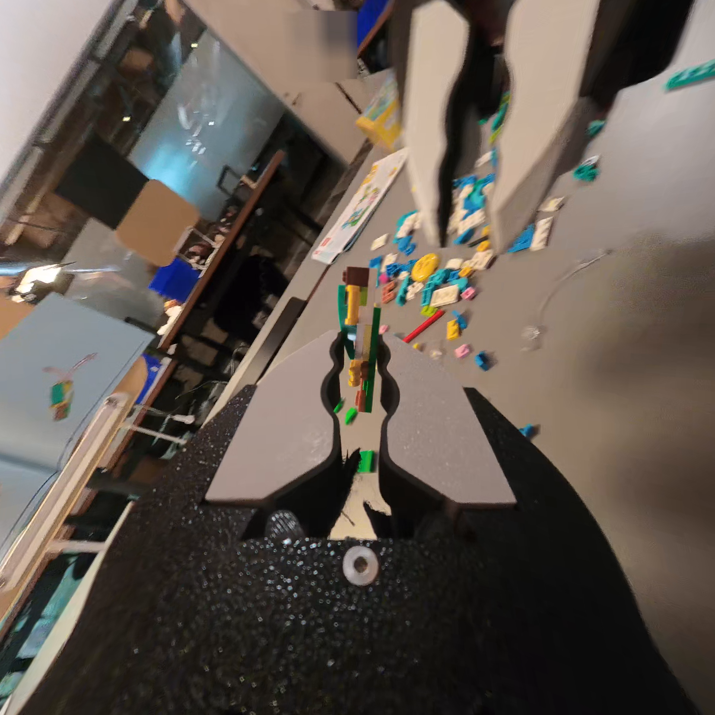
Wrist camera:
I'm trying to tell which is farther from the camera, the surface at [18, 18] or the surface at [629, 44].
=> The surface at [18, 18].
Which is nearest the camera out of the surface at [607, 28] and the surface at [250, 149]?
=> The surface at [607, 28].
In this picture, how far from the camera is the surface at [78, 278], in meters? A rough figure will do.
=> 3.0 meters.
